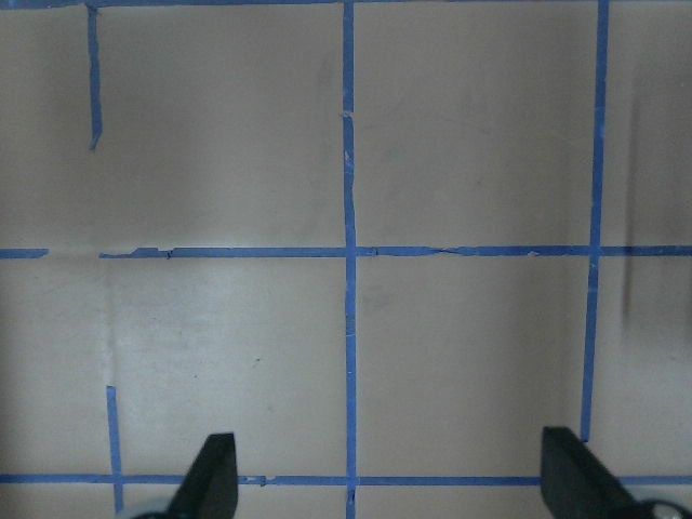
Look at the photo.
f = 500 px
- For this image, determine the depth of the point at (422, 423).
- I'd say 51.4 cm.
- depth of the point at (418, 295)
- The point at (418, 295) sits about 49.9 cm away.
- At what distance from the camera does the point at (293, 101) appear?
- Maybe 48.0 cm.
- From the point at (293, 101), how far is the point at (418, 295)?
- ~22.4 cm
